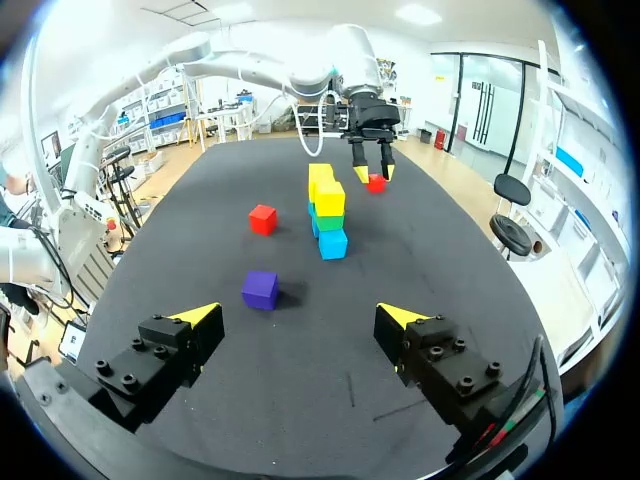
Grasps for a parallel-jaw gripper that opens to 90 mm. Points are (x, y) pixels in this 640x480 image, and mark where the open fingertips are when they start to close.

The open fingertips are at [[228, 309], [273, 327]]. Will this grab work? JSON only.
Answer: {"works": false, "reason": "misses"}

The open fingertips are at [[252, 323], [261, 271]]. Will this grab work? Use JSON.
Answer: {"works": true}

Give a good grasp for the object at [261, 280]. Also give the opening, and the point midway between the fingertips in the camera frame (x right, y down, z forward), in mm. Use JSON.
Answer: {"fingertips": [[240, 290], [286, 299]], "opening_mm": 53, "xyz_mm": [-47, 68, 219]}

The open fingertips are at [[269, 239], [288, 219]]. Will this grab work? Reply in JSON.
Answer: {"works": false, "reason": "slips"}

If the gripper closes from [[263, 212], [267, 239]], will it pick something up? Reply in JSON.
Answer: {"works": true}

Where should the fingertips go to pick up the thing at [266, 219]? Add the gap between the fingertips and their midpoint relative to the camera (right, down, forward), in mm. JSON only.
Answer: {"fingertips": [[244, 238], [282, 213]], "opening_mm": 80, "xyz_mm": [-62, -11, 313]}

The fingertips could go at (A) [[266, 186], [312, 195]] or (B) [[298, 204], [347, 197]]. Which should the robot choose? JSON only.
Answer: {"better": "B", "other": "finger_hits_object"}

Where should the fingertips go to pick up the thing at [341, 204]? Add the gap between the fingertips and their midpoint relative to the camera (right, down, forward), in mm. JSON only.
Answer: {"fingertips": [[297, 195], [349, 206]], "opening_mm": 69, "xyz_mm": [22, -41, 268]}

